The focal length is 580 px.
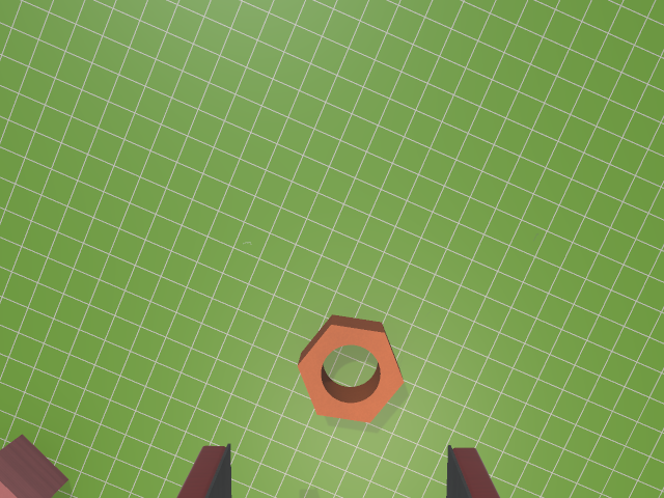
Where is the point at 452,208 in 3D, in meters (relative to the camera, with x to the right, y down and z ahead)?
(0.053, -0.018, 0.253)

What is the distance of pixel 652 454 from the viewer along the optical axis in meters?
0.261

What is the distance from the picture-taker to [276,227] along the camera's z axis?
0.839 feet

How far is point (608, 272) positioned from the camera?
0.834 ft

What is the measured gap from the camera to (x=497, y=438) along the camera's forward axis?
26.2cm

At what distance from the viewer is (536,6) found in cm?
24.5

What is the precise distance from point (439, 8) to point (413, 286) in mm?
119

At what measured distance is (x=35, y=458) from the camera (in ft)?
0.860

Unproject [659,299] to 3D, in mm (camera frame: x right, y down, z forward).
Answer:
(144, 22, 255)

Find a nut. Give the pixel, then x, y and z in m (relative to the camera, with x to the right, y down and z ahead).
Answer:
(343, 396), at (0.005, 0.063, 0.248)

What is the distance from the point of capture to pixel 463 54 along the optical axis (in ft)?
0.811

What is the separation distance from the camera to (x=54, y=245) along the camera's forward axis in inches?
10.18

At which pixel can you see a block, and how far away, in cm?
(14, 474), 24.6 cm

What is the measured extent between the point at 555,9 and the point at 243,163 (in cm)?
14.7

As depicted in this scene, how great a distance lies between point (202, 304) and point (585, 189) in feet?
0.573

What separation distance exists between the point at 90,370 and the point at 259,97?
0.470 ft
